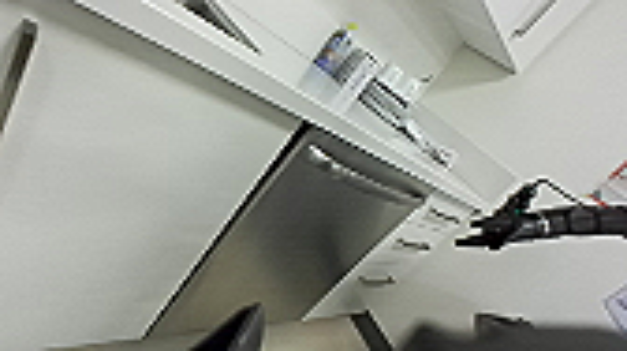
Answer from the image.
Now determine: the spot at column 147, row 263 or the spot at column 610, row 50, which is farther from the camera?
the spot at column 610, row 50

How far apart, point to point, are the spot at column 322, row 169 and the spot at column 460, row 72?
1.28 metres

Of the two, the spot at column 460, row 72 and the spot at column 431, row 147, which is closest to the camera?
the spot at column 431, row 147

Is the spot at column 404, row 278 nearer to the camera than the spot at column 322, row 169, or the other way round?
the spot at column 322, row 169

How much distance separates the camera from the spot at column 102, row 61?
0.43 metres

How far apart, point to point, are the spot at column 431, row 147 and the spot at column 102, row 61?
1.29 metres

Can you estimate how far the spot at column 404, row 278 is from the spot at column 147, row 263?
1.25 metres

